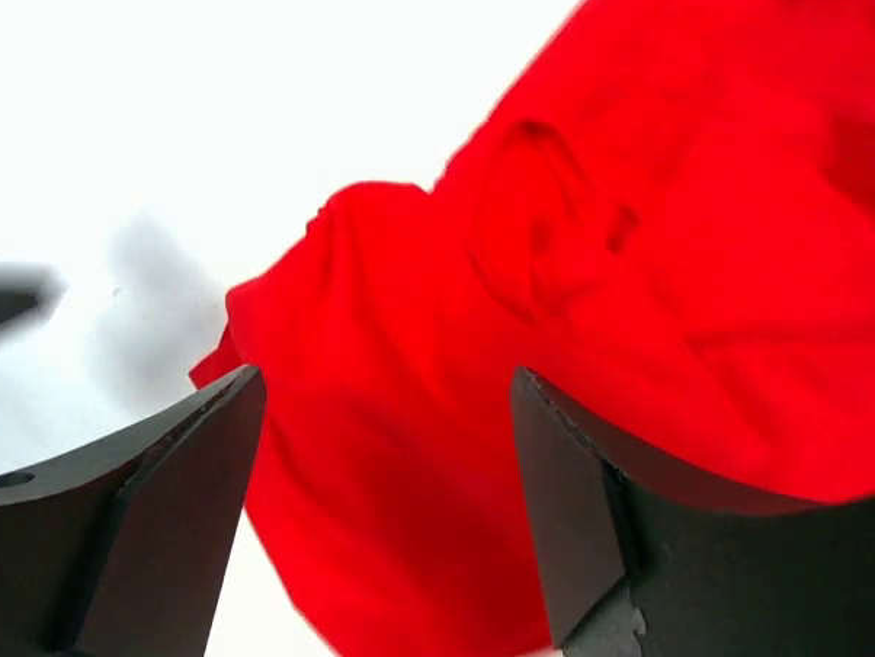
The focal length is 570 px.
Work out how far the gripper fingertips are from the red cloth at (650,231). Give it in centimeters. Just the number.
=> 13.9
